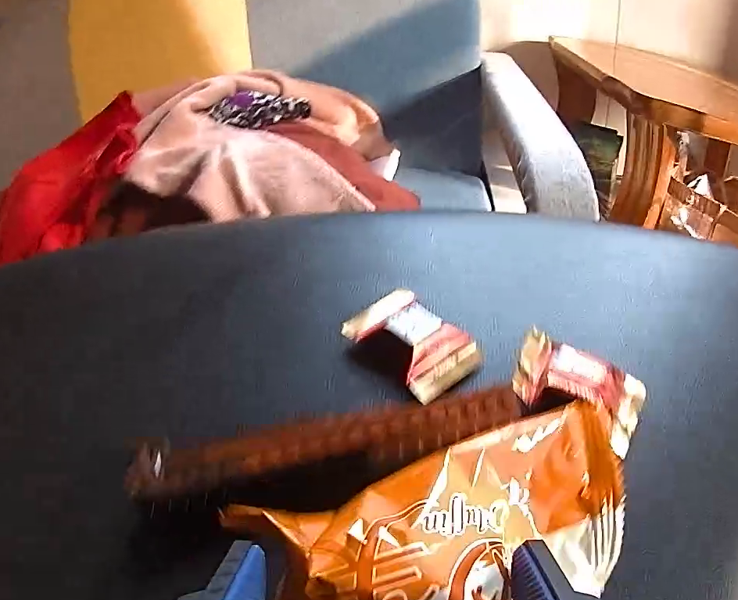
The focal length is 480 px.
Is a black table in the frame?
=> yes
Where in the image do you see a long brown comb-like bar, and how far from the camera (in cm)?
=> <324, 453>, 16.8cm
